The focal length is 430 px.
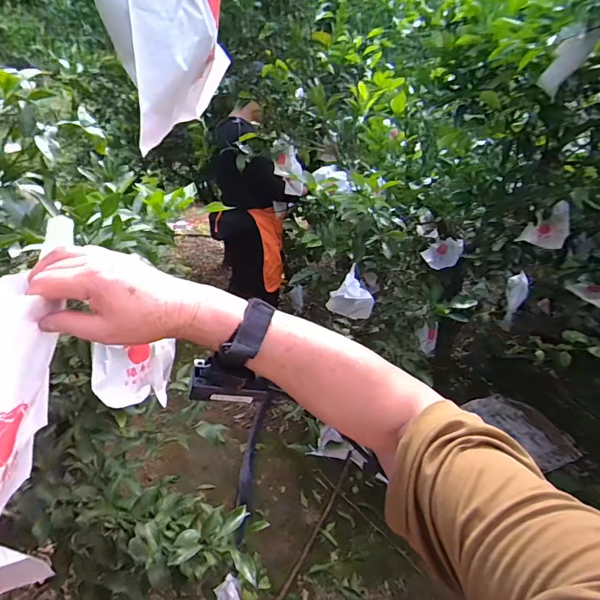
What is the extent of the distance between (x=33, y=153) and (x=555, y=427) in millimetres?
2256

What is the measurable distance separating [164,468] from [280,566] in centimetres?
58.9

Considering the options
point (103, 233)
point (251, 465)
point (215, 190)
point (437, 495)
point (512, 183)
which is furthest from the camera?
point (215, 190)

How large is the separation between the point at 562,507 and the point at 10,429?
0.39 meters

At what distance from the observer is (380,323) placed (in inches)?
61.74

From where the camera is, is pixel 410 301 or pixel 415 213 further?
pixel 415 213

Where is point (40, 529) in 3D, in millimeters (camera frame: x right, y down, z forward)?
(-477, 423, 794)

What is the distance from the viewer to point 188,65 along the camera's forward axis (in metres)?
0.28

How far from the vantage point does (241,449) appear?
5.744 feet

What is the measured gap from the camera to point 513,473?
299mm

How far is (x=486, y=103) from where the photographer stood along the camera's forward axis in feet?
3.73

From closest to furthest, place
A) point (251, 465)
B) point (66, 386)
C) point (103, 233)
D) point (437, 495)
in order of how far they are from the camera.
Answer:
point (437, 495) < point (103, 233) < point (66, 386) < point (251, 465)

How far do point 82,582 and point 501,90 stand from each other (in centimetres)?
155.2

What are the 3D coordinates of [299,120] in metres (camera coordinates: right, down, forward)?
(-0.003, -0.627, 1.505)

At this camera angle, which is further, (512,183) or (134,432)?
(512,183)

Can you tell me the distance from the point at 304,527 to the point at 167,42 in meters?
1.56

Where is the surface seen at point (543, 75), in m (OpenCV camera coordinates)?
(0.560, -0.516, 0.991)

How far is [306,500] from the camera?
1578 millimetres

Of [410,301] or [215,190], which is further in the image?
[215,190]

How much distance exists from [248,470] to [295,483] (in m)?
0.19

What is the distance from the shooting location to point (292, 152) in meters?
1.55

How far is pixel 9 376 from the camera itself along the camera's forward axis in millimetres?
327

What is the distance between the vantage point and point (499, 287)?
5.086 feet
